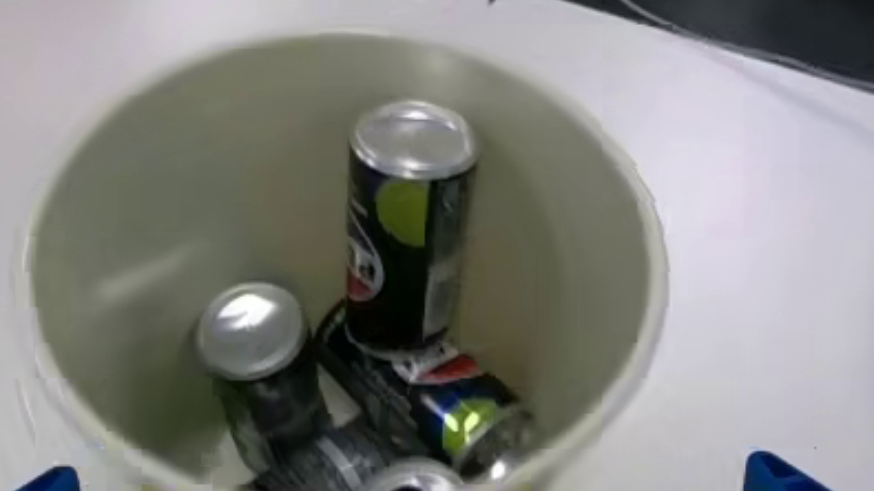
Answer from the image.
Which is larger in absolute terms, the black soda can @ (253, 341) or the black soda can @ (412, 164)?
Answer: the black soda can @ (412, 164)
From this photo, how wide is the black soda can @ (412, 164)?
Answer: 5 cm
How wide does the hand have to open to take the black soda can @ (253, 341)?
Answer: 5 cm
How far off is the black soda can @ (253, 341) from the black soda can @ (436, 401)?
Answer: 9 cm
